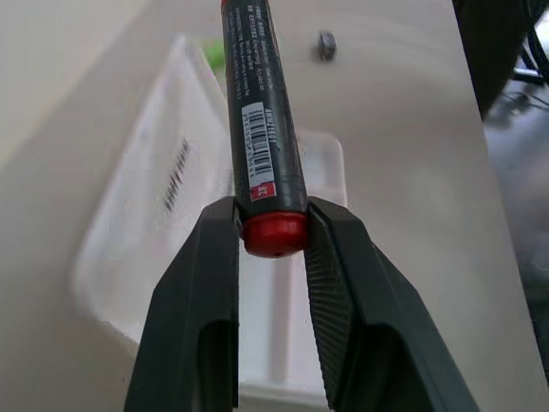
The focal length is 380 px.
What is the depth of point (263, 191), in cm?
9.6
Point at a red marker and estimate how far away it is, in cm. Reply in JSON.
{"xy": [267, 172], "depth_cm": 9.8}
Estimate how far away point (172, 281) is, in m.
0.066
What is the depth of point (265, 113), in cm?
10.9
